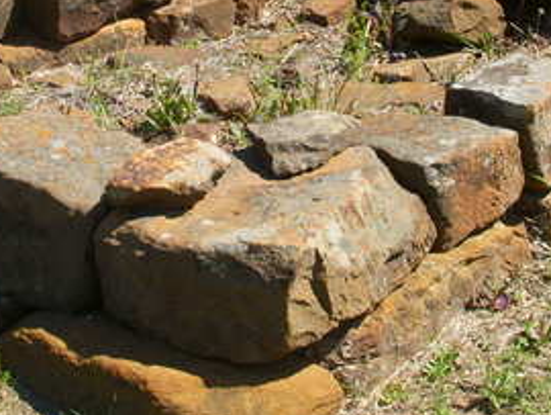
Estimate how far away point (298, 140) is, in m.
3.926
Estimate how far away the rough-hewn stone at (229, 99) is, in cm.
510.5
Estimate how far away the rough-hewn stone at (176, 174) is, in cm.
348.8
